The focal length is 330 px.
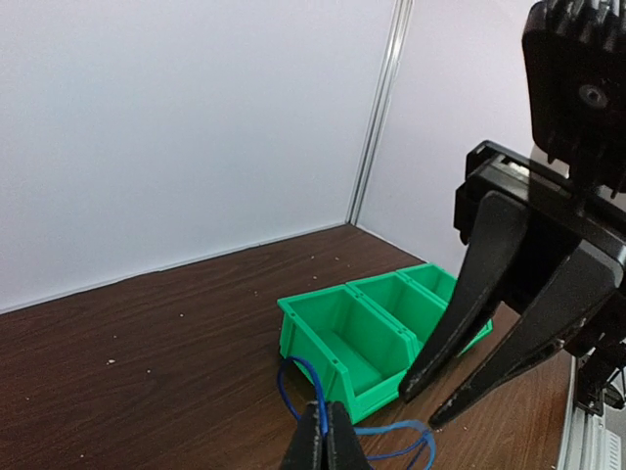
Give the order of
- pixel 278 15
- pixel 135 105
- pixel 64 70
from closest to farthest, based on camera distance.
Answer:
1. pixel 64 70
2. pixel 135 105
3. pixel 278 15

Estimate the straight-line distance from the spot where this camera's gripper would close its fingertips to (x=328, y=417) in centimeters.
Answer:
1.3

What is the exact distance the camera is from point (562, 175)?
0.111 meters

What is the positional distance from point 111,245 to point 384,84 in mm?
806

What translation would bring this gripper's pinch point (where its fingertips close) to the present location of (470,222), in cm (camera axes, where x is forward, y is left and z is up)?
(5.5, -7.1, 6.3)

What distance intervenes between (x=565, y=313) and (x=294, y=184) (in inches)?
29.09

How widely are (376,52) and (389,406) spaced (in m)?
0.850

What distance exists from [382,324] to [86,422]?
0.392m

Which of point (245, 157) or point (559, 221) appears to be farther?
point (245, 157)

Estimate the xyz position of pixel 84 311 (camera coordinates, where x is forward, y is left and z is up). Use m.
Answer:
(0.411, 0.365, -0.104)

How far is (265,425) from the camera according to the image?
1.095 feet

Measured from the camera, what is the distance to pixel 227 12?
0.465 metres

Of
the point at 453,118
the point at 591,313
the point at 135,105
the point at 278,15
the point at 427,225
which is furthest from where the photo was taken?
the point at 427,225

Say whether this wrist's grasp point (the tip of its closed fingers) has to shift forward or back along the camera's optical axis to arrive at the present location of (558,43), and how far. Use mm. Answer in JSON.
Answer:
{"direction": "back", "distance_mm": 47}

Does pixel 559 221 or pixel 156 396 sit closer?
pixel 559 221

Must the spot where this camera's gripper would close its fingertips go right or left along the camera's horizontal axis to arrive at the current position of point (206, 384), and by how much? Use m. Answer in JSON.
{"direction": "left", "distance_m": 0.143}

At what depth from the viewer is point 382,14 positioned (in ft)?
2.451

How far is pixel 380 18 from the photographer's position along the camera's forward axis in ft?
2.459

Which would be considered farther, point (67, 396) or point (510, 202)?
point (67, 396)

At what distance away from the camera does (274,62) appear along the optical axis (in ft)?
1.937

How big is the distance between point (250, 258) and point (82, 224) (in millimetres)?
345

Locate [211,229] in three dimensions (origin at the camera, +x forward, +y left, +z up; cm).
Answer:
(65.3, 22.6, 3.0)

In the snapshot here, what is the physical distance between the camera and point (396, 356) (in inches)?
16.38

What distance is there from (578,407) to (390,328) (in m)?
0.400

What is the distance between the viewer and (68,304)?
412 millimetres

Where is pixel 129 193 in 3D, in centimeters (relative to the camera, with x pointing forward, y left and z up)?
(48.7, 32.3, 8.6)

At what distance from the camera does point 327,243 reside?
0.824 meters
